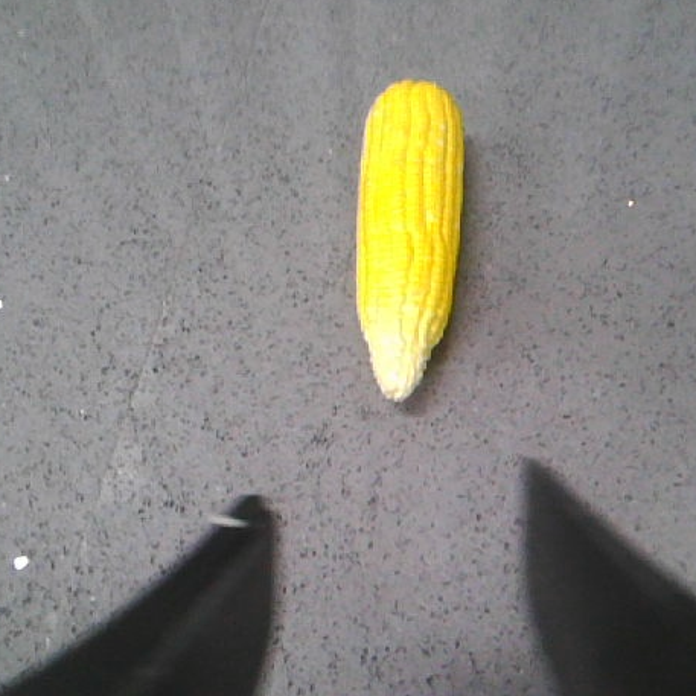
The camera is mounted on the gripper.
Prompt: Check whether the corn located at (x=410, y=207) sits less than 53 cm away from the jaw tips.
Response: Yes.

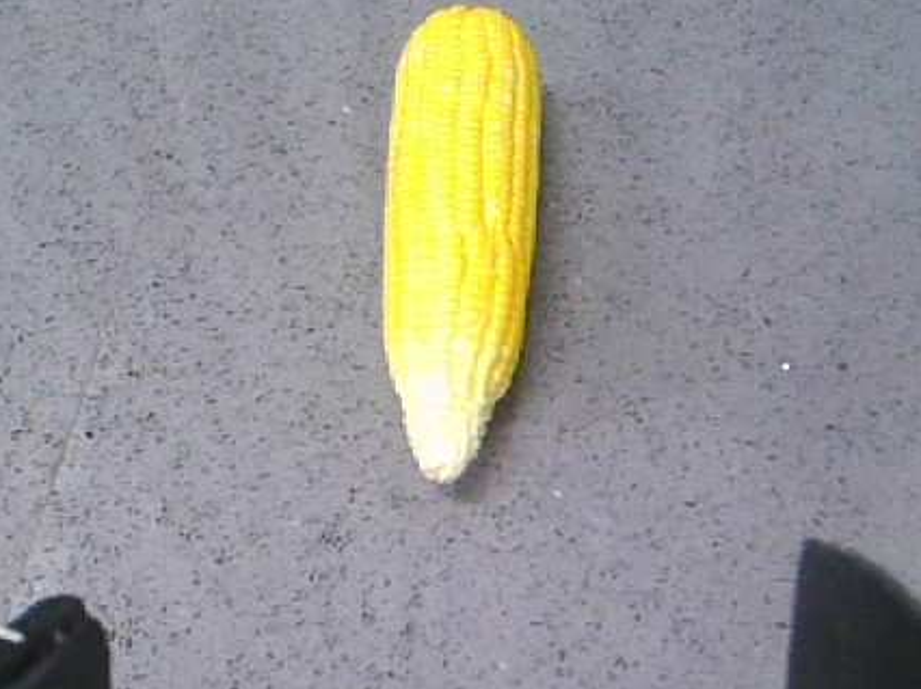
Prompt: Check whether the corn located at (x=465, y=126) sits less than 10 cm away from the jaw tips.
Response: No.

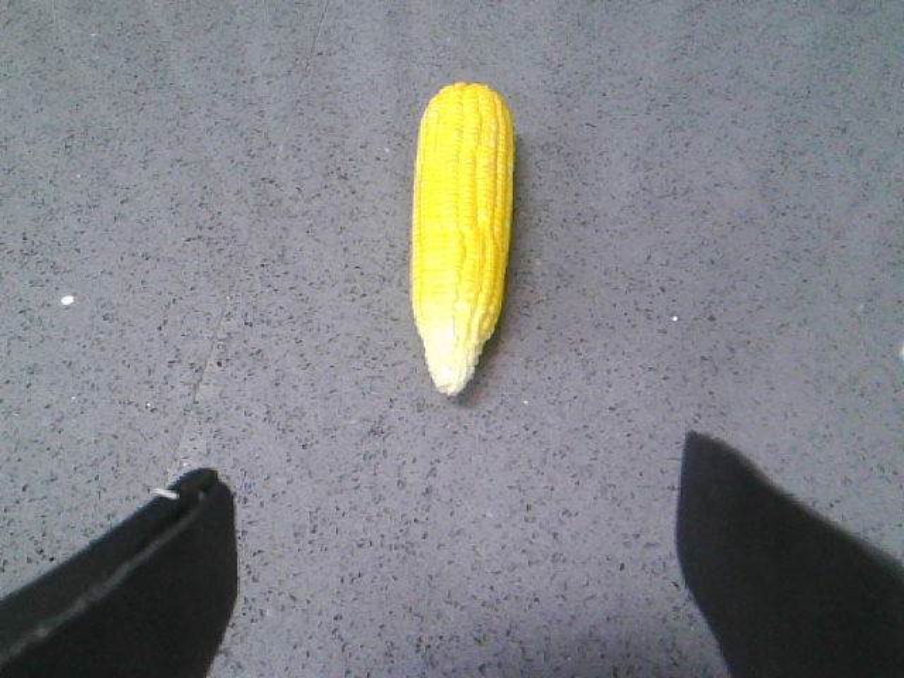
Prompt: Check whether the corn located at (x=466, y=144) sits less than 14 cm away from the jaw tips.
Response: No.

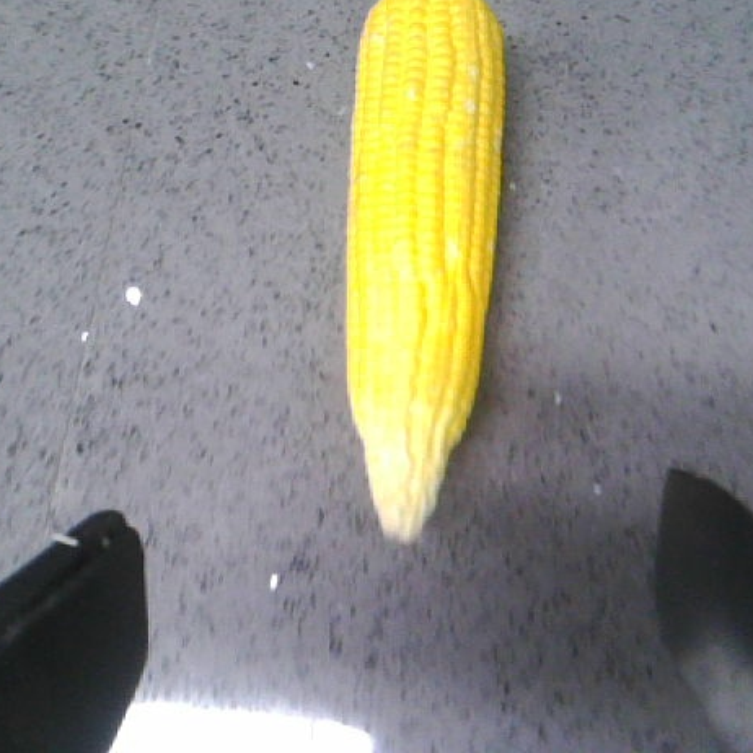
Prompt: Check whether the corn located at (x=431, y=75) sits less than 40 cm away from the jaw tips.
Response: Yes.

